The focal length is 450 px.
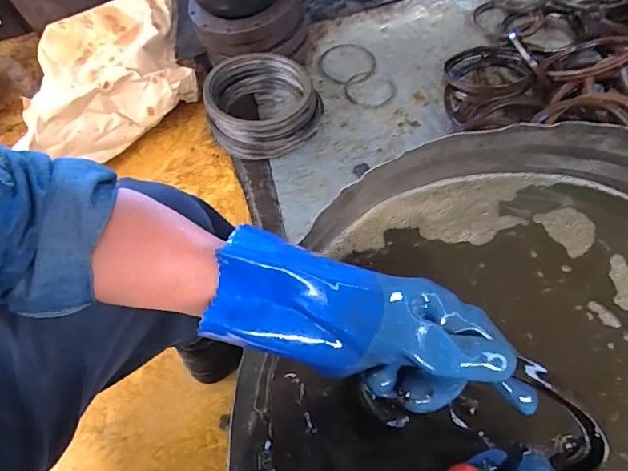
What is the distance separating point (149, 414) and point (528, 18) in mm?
1197

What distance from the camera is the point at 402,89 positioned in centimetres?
102.7

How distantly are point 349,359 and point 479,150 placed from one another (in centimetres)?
31.7

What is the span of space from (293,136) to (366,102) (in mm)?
221

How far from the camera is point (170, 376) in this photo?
0.761 m

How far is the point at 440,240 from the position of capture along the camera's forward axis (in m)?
0.521

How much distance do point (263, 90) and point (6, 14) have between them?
809 mm

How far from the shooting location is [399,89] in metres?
1.028

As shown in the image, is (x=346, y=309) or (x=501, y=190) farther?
(x=501, y=190)

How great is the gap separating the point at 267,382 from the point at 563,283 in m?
0.328

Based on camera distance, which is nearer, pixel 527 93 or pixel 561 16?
pixel 527 93

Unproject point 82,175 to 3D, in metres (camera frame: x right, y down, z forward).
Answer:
(-0.155, -0.040, 0.296)

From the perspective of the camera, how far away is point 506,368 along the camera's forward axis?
28.6 centimetres

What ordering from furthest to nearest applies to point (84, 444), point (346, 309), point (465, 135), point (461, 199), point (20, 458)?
point (84, 444) > point (461, 199) > point (465, 135) > point (20, 458) > point (346, 309)

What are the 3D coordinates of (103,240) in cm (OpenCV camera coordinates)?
(-14.2, 0.4, 30.0)

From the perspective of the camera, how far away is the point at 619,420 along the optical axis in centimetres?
42.4

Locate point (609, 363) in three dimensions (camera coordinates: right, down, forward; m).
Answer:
(0.286, 0.124, 0.448)

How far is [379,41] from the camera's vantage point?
1.092 metres

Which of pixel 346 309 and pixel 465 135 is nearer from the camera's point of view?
pixel 346 309

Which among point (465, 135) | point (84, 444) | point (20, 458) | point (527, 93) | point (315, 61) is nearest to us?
point (20, 458)

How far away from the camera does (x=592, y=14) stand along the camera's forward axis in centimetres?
107.2

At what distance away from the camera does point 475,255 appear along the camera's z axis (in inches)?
20.05

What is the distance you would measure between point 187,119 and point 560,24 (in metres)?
0.920
